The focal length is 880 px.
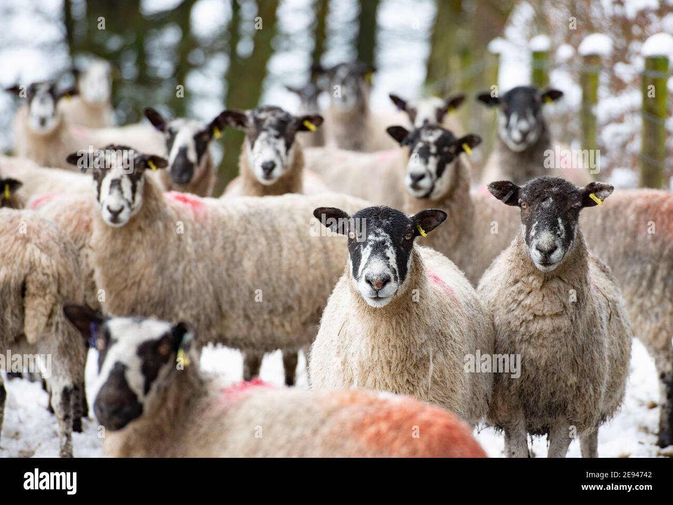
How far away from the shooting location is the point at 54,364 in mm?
5217

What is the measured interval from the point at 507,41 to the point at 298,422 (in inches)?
464

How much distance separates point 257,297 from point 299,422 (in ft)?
9.15

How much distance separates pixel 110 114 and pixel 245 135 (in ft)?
22.3

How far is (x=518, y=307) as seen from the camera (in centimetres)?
472

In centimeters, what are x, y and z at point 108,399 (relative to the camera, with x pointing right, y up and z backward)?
(-85, -55, -327)

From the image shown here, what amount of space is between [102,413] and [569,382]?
2.43m

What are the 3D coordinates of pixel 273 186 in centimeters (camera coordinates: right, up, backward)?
(-52, 55, -732)

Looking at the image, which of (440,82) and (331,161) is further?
(440,82)

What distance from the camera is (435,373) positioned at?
4210 mm

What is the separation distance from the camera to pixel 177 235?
5955 millimetres

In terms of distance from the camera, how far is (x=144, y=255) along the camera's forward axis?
5.78m

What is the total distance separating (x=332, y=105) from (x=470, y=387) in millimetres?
7167

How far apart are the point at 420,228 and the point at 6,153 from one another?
13104 mm

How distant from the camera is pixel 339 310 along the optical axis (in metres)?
4.56

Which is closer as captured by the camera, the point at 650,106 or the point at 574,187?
the point at 574,187

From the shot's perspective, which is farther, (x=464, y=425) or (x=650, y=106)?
(x=650, y=106)

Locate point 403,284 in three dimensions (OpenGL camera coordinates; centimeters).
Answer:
(32, -15, -421)

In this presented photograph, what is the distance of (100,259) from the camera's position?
5.77 meters

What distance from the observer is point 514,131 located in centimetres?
779

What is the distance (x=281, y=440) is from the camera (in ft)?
10.5
